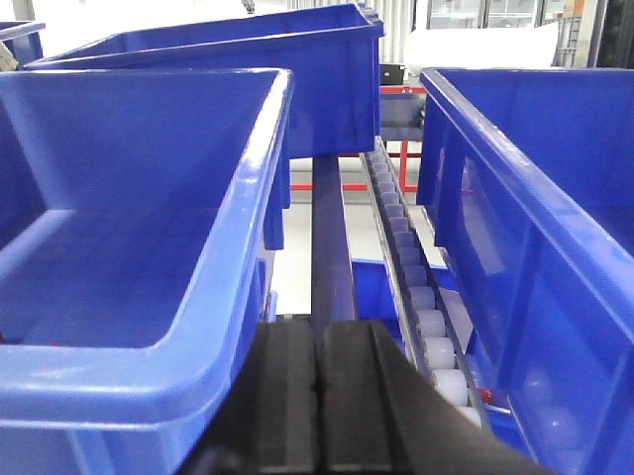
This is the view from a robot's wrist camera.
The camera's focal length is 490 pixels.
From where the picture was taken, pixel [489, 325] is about 36.5 cm away.
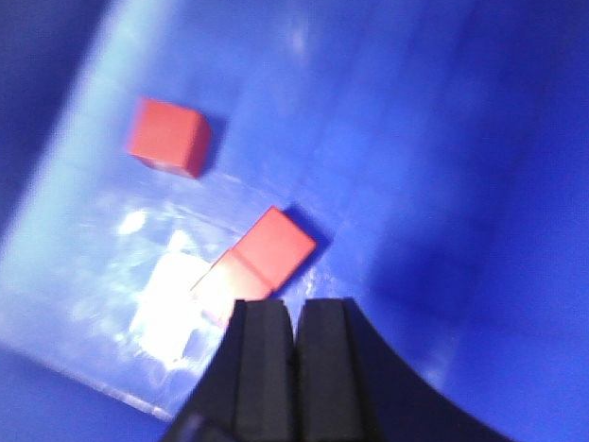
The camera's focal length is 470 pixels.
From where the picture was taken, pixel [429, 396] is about 7.7 cm away.
